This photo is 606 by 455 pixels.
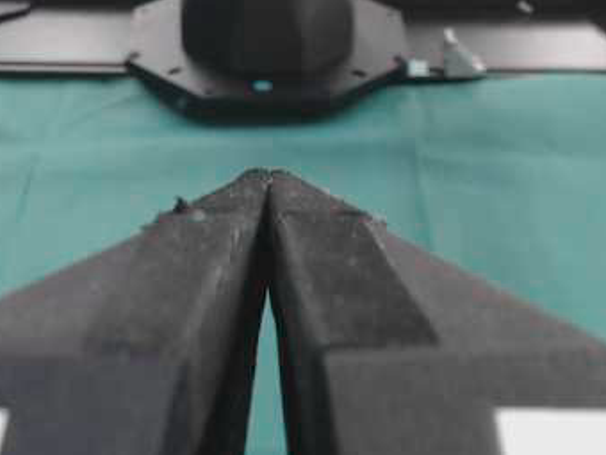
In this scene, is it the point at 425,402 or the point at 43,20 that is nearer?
the point at 425,402

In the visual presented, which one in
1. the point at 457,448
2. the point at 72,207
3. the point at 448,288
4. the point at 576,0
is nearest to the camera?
the point at 457,448

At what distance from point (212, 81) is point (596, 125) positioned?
22.9 centimetres

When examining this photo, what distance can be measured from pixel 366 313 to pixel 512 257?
1.674 feet

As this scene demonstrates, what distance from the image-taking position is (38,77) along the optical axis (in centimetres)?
68.0

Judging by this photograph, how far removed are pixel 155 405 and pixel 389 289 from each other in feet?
0.078

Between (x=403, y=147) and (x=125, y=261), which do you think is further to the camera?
(x=403, y=147)

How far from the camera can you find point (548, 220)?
0.604 meters

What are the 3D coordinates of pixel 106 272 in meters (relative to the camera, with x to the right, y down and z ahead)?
(-0.014, 0.003, 0.081)

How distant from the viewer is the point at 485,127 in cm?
66.7

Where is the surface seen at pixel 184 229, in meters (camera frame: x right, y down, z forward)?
(-0.010, 0.000, 0.094)

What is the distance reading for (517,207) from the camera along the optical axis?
610 mm

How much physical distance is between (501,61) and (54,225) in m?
0.338

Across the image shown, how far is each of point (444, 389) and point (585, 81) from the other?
0.685 metres

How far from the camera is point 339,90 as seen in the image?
2.202 ft

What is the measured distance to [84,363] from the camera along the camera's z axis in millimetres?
61

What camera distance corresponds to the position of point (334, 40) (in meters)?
0.690

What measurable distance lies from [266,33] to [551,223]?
0.648 feet

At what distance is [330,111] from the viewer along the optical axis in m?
0.671

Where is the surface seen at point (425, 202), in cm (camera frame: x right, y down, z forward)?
(6.5, -1.3, 60.6)

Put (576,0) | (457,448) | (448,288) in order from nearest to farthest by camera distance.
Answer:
(457,448)
(448,288)
(576,0)

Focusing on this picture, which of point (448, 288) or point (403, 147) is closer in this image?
point (448, 288)

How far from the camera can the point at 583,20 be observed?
828 millimetres
